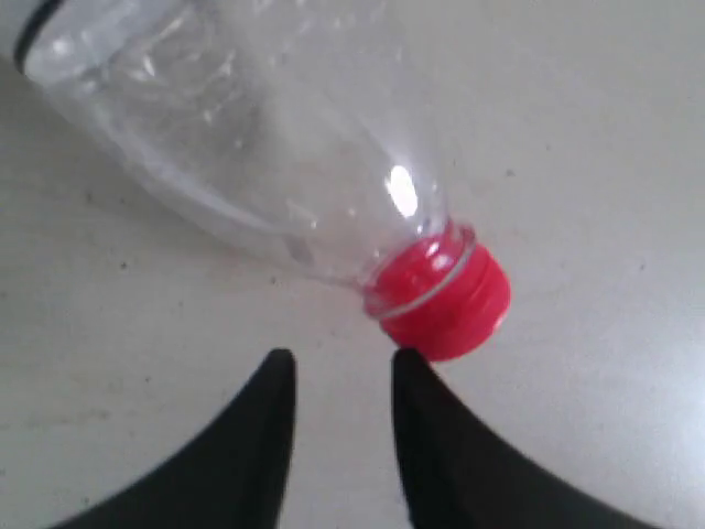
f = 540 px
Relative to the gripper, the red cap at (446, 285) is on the right.
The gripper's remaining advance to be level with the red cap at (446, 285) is 6 millimetres.
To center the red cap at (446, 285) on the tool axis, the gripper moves 19 millimetres to the right and 24 millimetres up.
